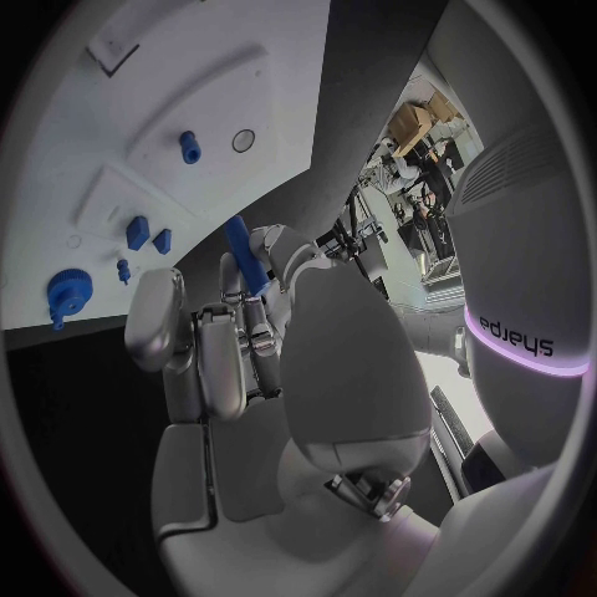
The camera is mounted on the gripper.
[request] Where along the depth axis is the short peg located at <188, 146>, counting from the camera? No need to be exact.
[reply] 81 mm
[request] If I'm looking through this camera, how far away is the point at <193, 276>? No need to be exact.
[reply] 300 mm
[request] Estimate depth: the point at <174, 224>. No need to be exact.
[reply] 152 mm
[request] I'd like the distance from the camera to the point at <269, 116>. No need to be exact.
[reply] 113 mm
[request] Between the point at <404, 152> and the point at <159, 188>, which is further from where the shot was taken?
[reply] the point at <404, 152>
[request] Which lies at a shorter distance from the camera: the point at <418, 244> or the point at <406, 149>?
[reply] the point at <406, 149>
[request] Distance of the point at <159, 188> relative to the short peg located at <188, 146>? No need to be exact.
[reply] 50 mm
